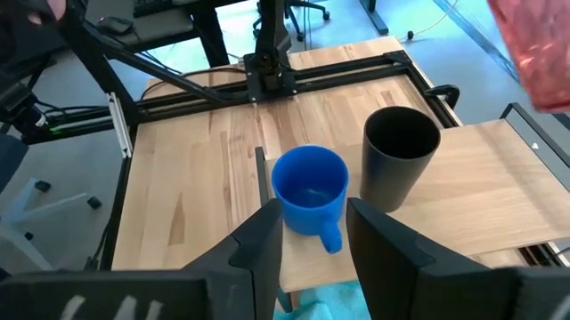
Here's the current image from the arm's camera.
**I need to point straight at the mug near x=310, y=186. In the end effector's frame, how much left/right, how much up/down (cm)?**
The gripper should go 1.6 centimetres right and 11.5 centimetres down.

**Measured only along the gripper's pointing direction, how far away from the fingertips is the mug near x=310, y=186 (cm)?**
Close to 26.1 centimetres.

